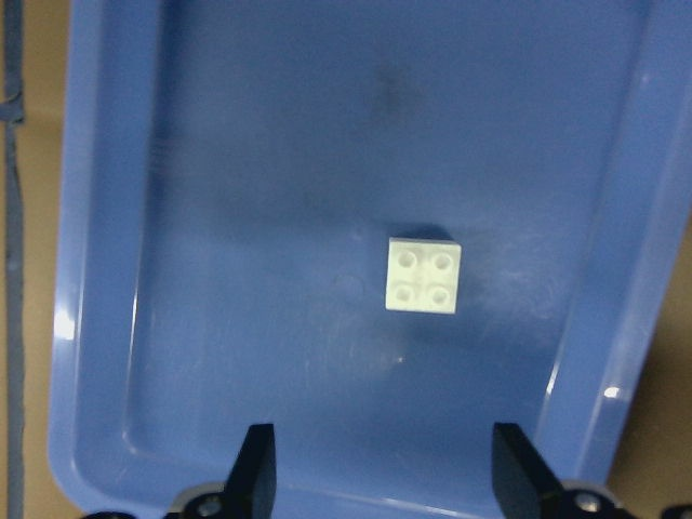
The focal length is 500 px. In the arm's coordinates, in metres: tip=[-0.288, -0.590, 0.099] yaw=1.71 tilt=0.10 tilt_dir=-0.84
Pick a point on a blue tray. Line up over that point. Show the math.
Blue tray: pixel (253, 145)
Going straight down, the gripper lands at: (388, 339)
Error right in the picture: about -0.068 m
Error up in the picture: about 0.099 m
Picture right, in the arm's axes = (cos(yaw), sin(yaw)) = (cos(1.71), sin(1.71)) = (-0.139, 0.990)
Picture up, in the arm's axes = (-sin(yaw), cos(yaw)) = (-0.990, -0.139)
Move = error right * picture right + error up * picture up = -0.068 * (-0.139, 0.990) + 0.099 * (-0.990, -0.139) = (-0.089, -0.081) m
New position = tip + move = (-0.288, -0.590) + (-0.089, -0.081) = (-0.377, -0.671) m
Distance to move = sqrt((-0.089)^2 + (-0.081)^2) = 0.120 m
Lined up to begin with (within 0.02 m)? 0.120 >= 0.02, so no
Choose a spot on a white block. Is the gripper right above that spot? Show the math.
White block: pixel (424, 265)
Going straight down, the gripper lands at: (388, 339)
Error right in the picture: about 0.017 m
Error up in the picture: about 0.042 m
Picture right, in the arm's axes = (cos(yaw), sin(yaw)) = (cos(1.71), sin(1.71)) = (-0.139, 0.990)
Picture up, in the arm's axes = (-sin(yaw), cos(yaw)) = (-0.990, -0.139)
Move = error right * picture right + error up * picture up = 0.017 * (-0.139, 0.990) + 0.042 * (-0.990, -0.139) = (-0.044, 0.011) m
New position = tip + move = (-0.288, -0.590) + (-0.044, 0.011) = (-0.332, -0.579) m
Distance to move = sqrt((-0.044)^2 + 0.011^2) = 0.045 m
Lined up (within 0.02 m)? 0.045 >= 0.02, so no
